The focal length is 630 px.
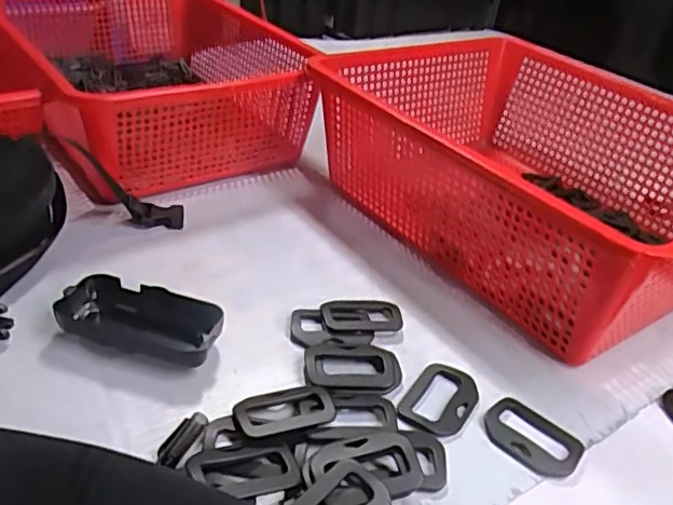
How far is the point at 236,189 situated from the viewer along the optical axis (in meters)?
0.644

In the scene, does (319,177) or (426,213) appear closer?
(426,213)

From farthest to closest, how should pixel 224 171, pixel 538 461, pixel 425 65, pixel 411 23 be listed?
pixel 411 23 > pixel 425 65 > pixel 224 171 > pixel 538 461

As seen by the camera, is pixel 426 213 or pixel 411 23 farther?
pixel 411 23

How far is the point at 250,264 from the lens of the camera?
528 millimetres

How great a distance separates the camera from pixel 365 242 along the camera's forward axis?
0.585m

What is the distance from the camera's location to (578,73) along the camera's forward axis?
733 mm

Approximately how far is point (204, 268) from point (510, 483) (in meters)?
0.282

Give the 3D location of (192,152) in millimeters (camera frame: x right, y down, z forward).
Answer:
(-137, -95, 599)

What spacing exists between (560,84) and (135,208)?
50.8cm

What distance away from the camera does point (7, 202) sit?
0.447m

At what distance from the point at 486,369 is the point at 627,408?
100 millimetres

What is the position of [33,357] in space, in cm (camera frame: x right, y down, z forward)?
(-20.1, 7.0, 41.8)

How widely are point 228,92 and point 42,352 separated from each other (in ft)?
0.905

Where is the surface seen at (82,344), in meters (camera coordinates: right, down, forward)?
(-0.173, 0.063, 0.431)

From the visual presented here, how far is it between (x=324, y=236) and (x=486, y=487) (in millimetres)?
279

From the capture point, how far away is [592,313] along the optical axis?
435mm

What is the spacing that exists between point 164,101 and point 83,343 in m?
0.213

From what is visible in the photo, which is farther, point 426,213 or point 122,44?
point 122,44

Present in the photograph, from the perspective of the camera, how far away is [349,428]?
385mm

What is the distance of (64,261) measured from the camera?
49.8cm

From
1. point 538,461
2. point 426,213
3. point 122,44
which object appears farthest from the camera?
point 122,44

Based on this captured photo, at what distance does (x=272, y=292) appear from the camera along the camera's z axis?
1.640 feet
